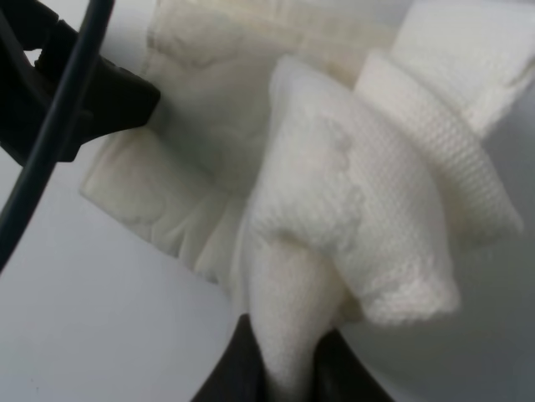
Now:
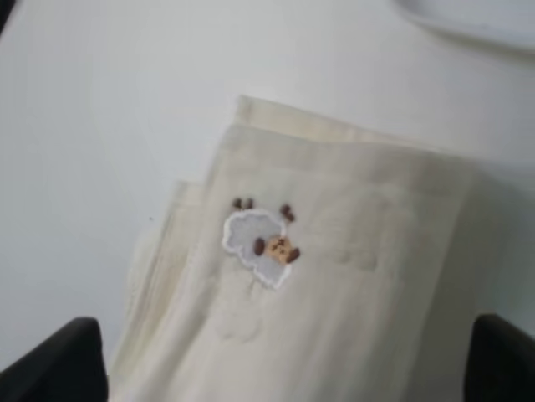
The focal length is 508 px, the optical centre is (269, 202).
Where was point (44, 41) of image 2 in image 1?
out of view
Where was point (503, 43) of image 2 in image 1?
out of view
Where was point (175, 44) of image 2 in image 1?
out of view
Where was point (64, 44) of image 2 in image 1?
out of view
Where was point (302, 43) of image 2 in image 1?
out of view
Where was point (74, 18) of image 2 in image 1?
out of view
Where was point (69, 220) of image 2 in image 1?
out of view
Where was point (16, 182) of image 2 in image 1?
out of view
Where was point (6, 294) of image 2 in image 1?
out of view
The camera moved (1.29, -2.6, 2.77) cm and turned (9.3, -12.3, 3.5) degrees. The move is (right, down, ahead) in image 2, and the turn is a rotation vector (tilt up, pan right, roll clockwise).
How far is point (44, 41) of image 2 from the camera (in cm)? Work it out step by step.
In image 1: out of view, so can't triangulate
Depth ≈ 36.8 cm
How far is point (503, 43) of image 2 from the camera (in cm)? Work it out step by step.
In image 1: out of view, so can't triangulate
Depth ≈ 18.8 cm
